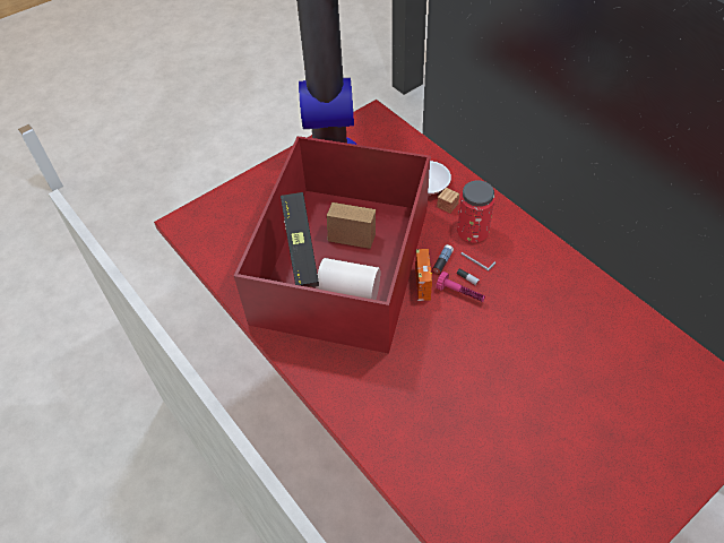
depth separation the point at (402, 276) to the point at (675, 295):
0.26 m
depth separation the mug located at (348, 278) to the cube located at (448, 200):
0.22 m
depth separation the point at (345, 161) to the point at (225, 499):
0.38 m
